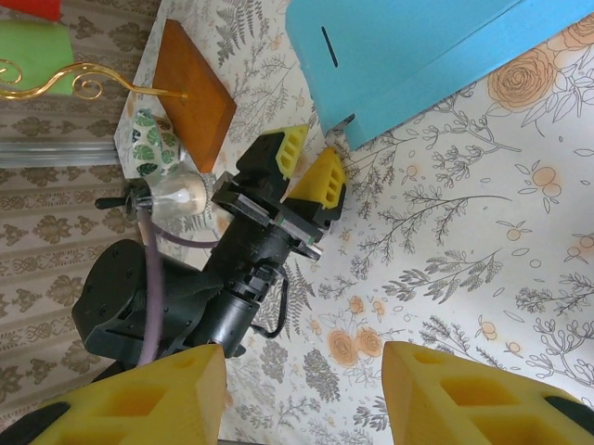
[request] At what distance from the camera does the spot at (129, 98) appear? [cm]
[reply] 75.2 centimeters.
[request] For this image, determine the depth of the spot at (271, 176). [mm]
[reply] 273 millimeters.
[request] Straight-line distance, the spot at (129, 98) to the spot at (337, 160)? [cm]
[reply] 60.9 centimeters.
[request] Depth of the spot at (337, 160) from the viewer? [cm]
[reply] 33.1 centimeters.
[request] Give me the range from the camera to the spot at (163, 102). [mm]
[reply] 586 millimeters.
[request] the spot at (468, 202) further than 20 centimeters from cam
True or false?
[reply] True.
